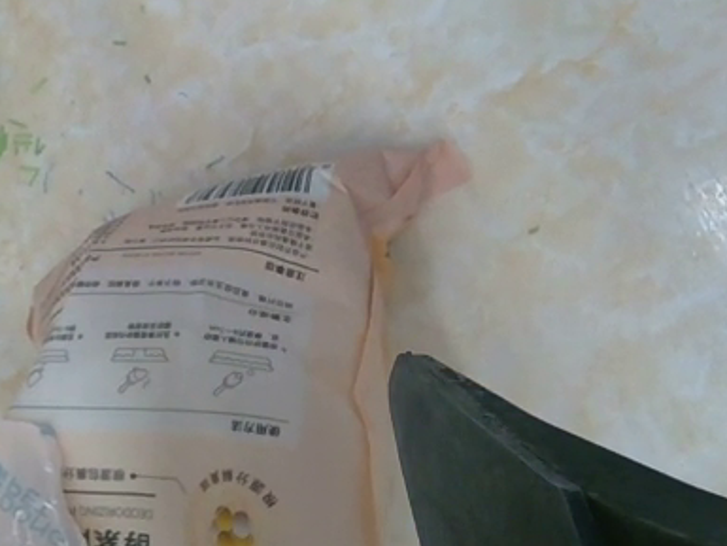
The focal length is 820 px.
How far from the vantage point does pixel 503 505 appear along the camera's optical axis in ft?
0.34

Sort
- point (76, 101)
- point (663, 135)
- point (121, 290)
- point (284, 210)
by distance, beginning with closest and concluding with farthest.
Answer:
point (121, 290), point (284, 210), point (663, 135), point (76, 101)

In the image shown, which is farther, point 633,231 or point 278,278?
point 633,231

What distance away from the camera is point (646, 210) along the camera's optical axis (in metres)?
0.41

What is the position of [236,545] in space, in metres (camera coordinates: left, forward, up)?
(0.047, 0.298, -0.100)

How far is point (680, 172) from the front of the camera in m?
0.41

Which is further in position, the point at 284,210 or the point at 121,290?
the point at 284,210

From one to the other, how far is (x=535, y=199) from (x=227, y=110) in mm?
175

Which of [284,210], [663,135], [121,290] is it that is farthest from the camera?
[663,135]

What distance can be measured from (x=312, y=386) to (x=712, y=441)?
196mm

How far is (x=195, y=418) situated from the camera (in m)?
0.31

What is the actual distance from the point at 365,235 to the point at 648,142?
14.0 cm

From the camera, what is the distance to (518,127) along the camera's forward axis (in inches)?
16.83

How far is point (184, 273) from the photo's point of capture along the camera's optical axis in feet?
1.11

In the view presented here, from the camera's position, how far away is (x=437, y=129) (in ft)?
1.44

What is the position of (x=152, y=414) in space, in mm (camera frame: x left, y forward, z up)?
(85, 322, -57)

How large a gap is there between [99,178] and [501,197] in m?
0.24

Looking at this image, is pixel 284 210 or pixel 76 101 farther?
pixel 76 101

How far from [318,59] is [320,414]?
8.58 inches

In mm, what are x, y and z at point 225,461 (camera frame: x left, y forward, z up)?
(52, 304, -71)

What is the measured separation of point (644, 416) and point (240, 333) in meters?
0.20

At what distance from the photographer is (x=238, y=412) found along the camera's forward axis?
309mm

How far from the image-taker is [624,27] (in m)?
0.42
